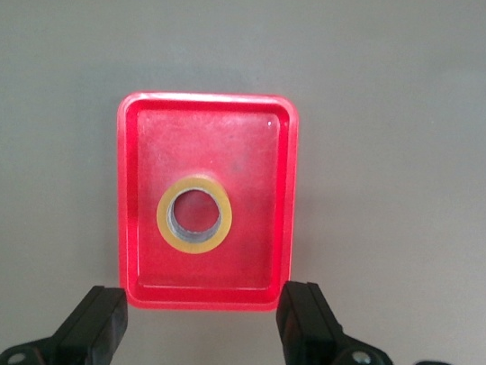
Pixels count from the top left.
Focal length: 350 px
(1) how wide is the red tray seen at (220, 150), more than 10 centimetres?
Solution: yes
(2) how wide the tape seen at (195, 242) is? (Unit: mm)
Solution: 107
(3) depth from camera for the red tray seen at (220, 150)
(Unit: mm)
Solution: 541
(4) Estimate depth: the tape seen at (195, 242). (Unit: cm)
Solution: 51.0
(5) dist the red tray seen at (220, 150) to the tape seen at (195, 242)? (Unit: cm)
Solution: 14.6
